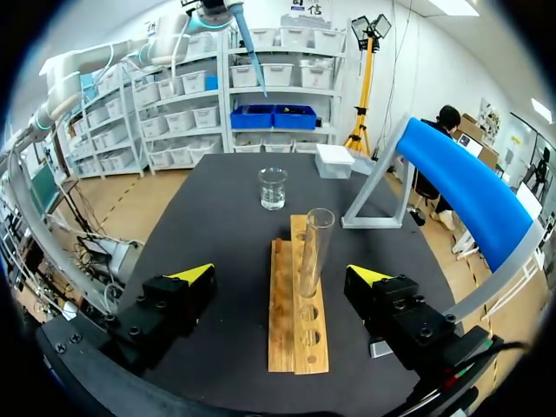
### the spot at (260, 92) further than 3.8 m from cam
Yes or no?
no

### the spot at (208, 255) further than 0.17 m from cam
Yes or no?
yes

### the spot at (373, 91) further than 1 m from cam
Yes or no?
yes

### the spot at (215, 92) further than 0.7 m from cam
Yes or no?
yes

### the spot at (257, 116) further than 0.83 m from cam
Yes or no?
yes

